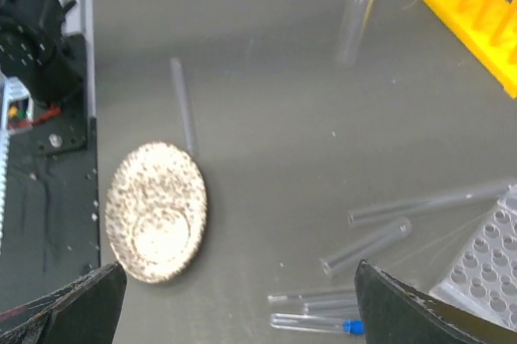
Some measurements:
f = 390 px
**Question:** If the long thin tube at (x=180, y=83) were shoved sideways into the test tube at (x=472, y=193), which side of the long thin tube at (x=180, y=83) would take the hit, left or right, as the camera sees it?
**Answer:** Right.

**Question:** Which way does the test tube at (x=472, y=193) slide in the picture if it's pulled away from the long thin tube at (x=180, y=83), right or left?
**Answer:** Right.

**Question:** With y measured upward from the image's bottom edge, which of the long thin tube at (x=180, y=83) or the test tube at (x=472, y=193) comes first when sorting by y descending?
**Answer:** The long thin tube.

